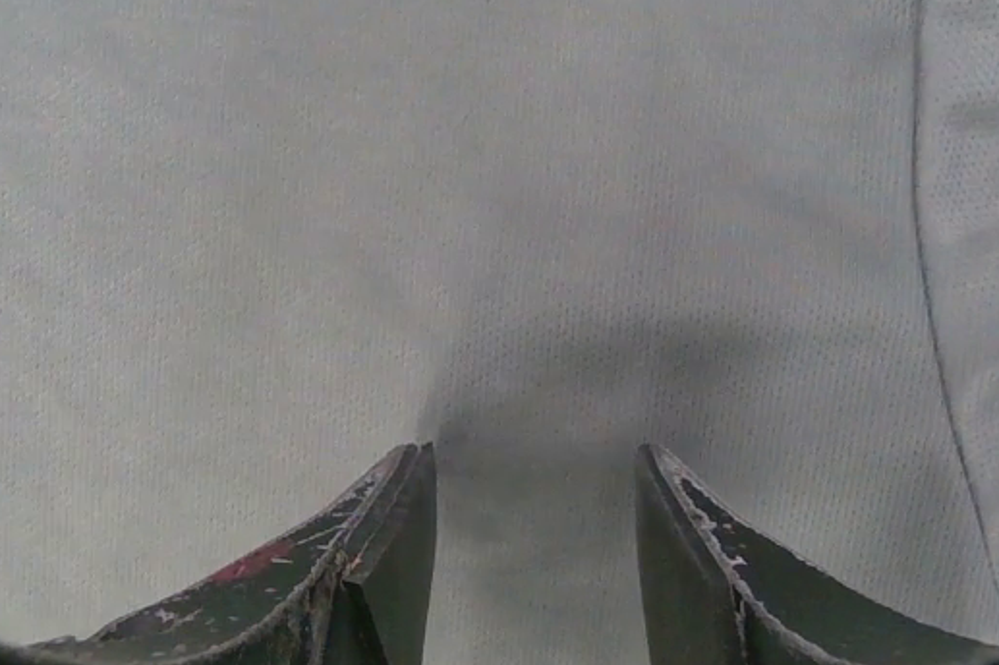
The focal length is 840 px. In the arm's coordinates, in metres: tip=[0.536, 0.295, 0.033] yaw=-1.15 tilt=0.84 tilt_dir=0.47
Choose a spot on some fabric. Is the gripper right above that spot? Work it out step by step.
Fabric: at (826, 180)
Spot straight below the gripper: (529, 460)
Error right in the image ≈ 0.050 m
Error up in the image ≈ 0.049 m
Image right, in the arm's axes = (cos(yaw), sin(yaw)) = (cos(-1.15), sin(-1.15)) = (0.408, -0.913)
Image up, in the arm's axes = (-sin(yaw), cos(yaw)) = (0.913, 0.408)
Move = error right × image right + error up × image up = 0.050 × (0.408, -0.913) + 0.049 × (0.913, 0.408) = (0.065, -0.026) m
New position = tip + move = (0.536, 0.295) + (0.065, -0.026) = (0.601, 0.269) m
Length of the move = √(0.065² + (-0.026)²) = 0.070 m
Lined up (within 0.02 m)? 0.070 ≥ 0.02, so no
